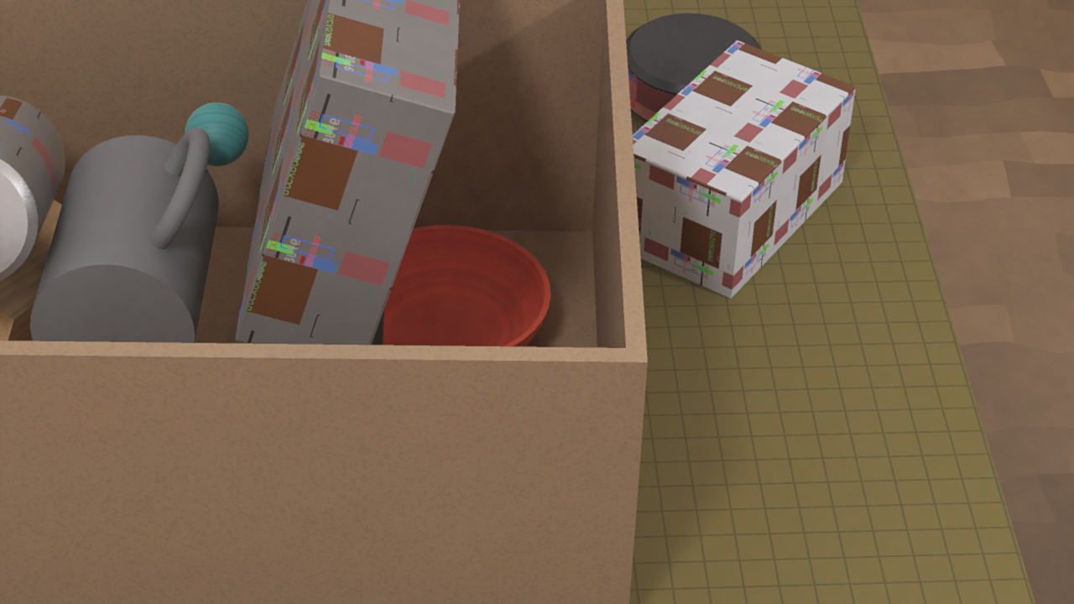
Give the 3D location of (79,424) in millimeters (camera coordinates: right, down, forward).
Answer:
(-197, 53, 977)

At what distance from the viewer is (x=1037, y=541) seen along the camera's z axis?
1.96 meters

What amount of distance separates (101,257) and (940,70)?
160.1cm

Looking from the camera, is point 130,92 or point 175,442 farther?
point 130,92

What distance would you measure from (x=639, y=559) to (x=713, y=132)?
266 millimetres

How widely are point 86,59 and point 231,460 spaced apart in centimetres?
30.9

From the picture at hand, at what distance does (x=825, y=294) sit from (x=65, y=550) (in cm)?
45.0

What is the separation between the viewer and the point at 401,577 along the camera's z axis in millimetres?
1042

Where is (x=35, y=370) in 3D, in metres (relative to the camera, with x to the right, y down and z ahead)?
(-0.211, 0.029, 0.955)

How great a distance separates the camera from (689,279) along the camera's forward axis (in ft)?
4.13

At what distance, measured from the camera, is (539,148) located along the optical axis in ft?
4.09

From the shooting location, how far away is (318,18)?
3.437 feet

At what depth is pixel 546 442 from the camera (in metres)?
0.99

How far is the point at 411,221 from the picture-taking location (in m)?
1.00

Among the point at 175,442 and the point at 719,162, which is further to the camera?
the point at 719,162

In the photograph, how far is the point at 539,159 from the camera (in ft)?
4.10

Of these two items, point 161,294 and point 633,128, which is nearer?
point 161,294
